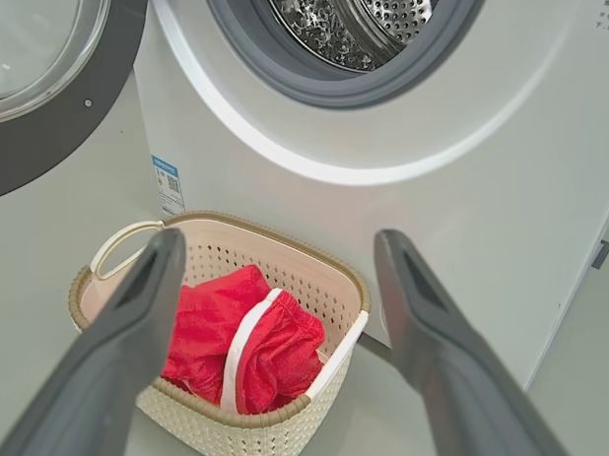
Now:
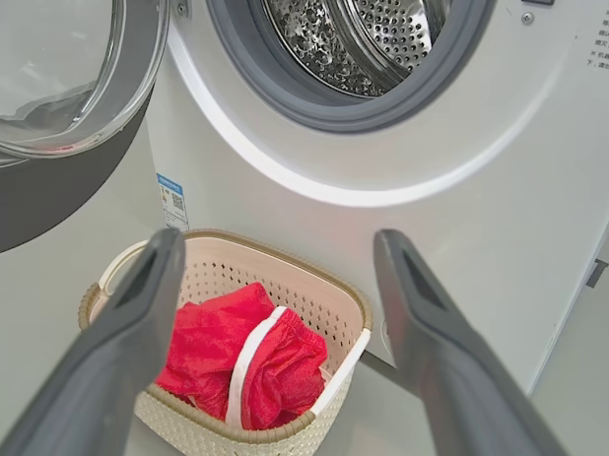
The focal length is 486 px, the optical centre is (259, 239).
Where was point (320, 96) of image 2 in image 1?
[316, 71]
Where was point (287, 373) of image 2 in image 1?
[282, 356]
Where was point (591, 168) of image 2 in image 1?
[598, 140]
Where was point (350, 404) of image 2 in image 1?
[347, 387]
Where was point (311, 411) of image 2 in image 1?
[307, 394]
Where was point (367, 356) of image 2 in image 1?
[364, 338]
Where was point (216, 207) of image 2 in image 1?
[211, 188]
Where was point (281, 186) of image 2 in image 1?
[276, 166]
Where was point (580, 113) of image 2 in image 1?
[587, 81]
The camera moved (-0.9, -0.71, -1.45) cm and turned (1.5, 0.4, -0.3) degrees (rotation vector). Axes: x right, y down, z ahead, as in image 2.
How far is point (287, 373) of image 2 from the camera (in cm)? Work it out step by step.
Match in image 1: (282, 356)
Lens distortion: small
With the camera's turn undone = (282, 356) rotated by (-1.5, -0.4, 0.3) degrees = (278, 370)
Shift in x = 278 - 287 = -9 px, too small to triangulate
Estimated depth ≈ 48.3 cm
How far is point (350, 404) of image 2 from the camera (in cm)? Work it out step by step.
Match in image 1: (347, 387)
Lens distortion: small
With the camera's turn undone = (347, 387) rotated by (-1.5, -0.4, 0.3) degrees = (343, 401)
Shift in x = 343 - 350 = -7 px, too small to triangulate
Estimated depth ≈ 56.8 cm
